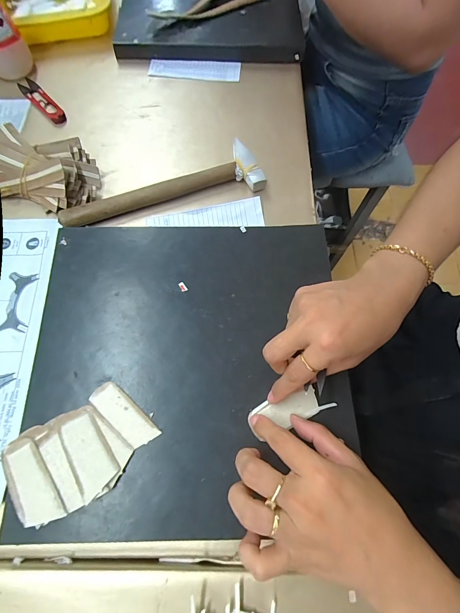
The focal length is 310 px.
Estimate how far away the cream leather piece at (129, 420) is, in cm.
27.8
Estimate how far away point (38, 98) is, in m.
0.450
